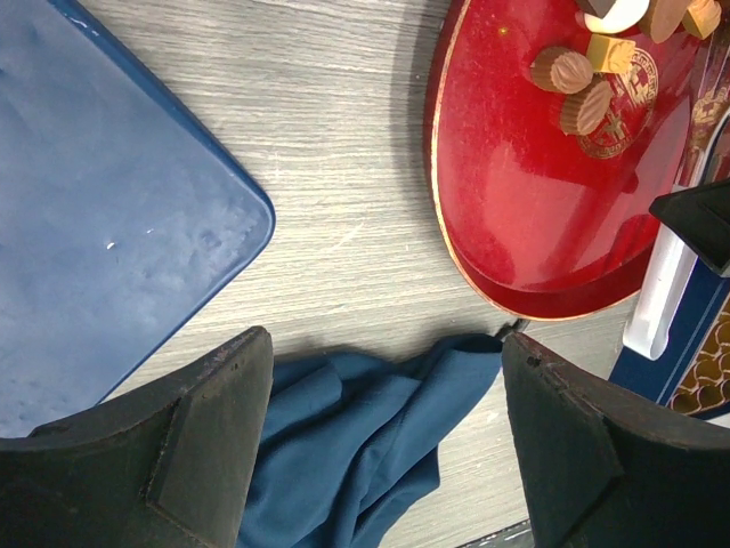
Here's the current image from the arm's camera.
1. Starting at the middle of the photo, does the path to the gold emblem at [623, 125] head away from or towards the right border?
Towards
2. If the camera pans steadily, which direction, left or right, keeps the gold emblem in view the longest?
Right
